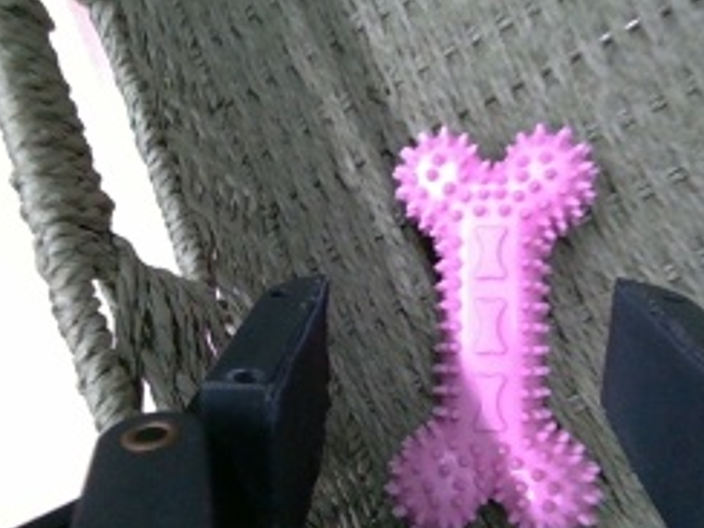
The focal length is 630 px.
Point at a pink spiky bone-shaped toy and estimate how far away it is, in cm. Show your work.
Position in the image: (489, 451)
Edge pixels: (487, 163), (493, 498)
Span in the image = √((493 - 487)² + (498 - 163)²) = 335 px
Real span ≈ 9.2 cm
Depth = focal length · real span / span in the image = 630 · 9.2 / 335 = 17.3 cm
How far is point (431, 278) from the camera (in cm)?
20.6
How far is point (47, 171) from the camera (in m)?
0.10
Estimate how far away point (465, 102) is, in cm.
21.1
